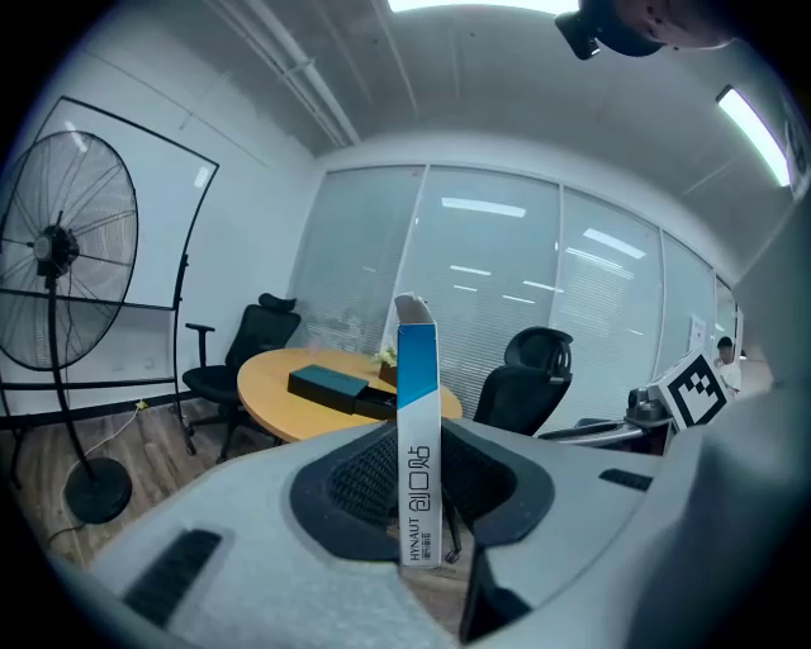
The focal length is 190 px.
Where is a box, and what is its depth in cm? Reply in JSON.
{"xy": [417, 444], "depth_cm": 9.3}
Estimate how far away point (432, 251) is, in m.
1.314
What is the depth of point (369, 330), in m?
1.422
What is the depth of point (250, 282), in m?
1.334
